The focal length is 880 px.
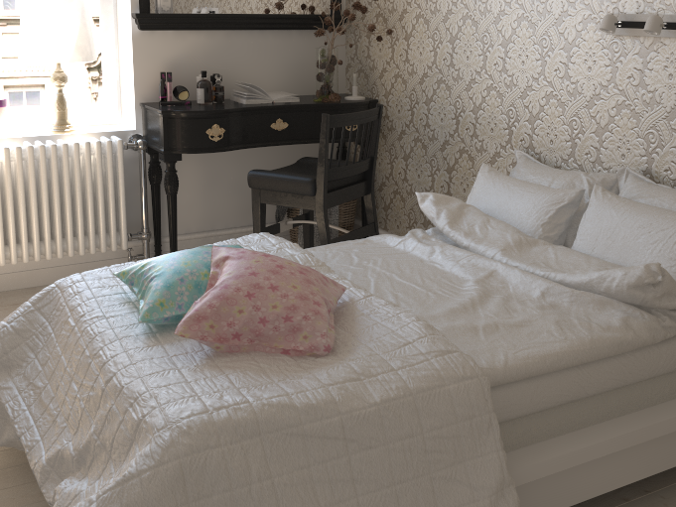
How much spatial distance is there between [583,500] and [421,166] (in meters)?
2.19

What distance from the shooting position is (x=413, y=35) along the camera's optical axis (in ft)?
13.1

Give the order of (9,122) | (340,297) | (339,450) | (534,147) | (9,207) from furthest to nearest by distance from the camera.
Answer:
(9,122) → (9,207) → (534,147) → (340,297) → (339,450)

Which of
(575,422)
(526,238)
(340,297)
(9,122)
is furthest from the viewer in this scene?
(9,122)

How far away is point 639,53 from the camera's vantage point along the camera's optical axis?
2797 mm

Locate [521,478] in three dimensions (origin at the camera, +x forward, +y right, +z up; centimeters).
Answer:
(198, 41, -50)

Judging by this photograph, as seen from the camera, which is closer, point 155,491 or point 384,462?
point 155,491

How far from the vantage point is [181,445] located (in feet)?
5.50

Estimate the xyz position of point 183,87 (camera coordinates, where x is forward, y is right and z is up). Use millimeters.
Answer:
(4134, -729, 783)

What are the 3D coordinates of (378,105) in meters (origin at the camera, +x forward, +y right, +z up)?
(3.83, 0.18, 0.65)

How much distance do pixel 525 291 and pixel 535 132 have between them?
1.07m

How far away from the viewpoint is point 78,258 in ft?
13.9

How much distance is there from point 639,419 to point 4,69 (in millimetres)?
3255

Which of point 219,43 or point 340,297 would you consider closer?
point 340,297

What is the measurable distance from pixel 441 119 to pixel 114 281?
1.85m

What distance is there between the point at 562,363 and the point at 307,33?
9.40ft

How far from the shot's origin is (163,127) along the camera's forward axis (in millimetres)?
3908

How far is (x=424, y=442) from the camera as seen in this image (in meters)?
1.83

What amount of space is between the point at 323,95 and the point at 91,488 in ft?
9.21

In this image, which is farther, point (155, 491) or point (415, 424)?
point (415, 424)

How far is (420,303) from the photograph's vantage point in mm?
2416

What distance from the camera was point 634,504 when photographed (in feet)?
7.65

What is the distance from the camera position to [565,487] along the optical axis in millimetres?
2115
